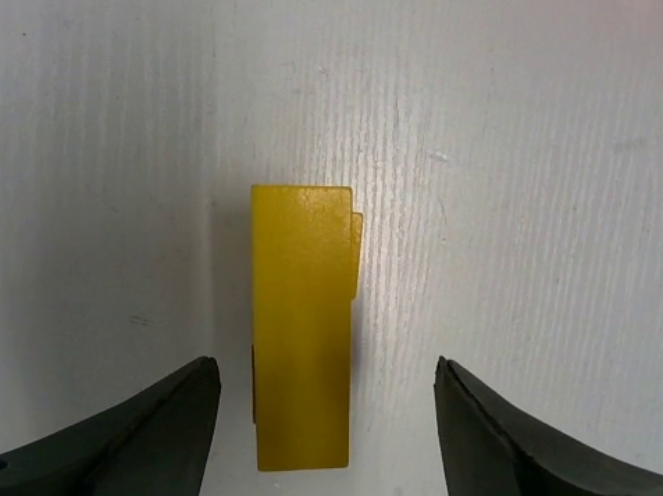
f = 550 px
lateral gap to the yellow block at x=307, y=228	Left: 0.4 centimetres
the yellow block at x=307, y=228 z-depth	13.4 centimetres
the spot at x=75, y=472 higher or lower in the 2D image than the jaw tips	Lower
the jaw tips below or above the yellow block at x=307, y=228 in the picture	Below
